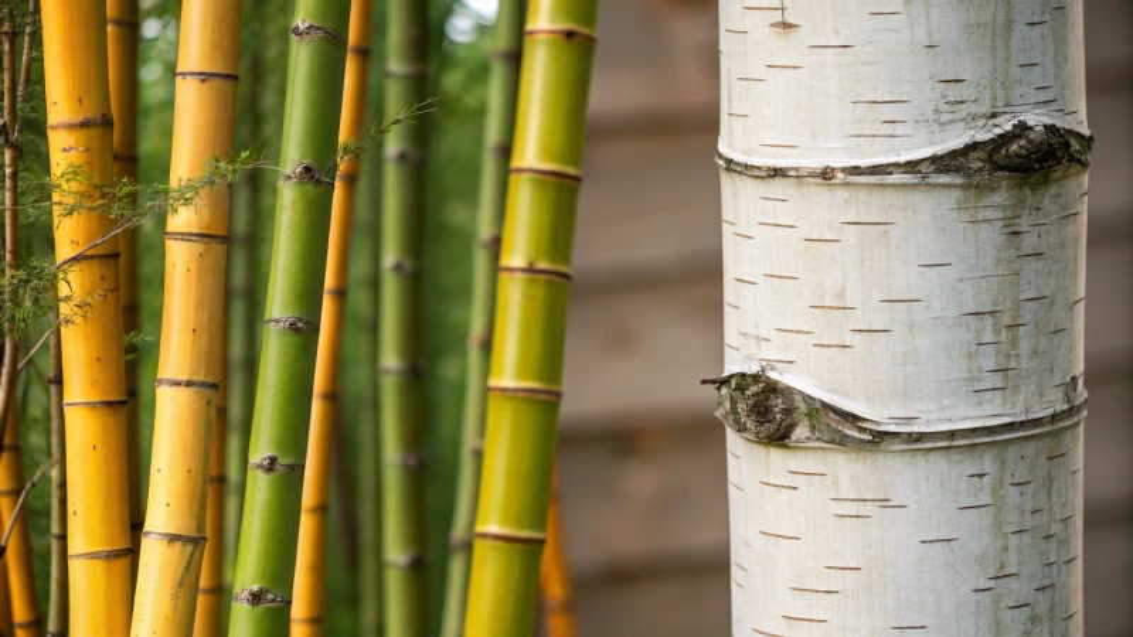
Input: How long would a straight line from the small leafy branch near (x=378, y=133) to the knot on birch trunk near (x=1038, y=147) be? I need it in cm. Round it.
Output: 42 cm
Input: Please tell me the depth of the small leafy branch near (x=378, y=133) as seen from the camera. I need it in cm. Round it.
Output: I'd estimate 105 cm.
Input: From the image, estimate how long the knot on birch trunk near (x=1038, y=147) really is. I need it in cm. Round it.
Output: close to 6 cm
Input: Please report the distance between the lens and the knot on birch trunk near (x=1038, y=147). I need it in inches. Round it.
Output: The knot on birch trunk near (x=1038, y=147) sits about 35 in away.
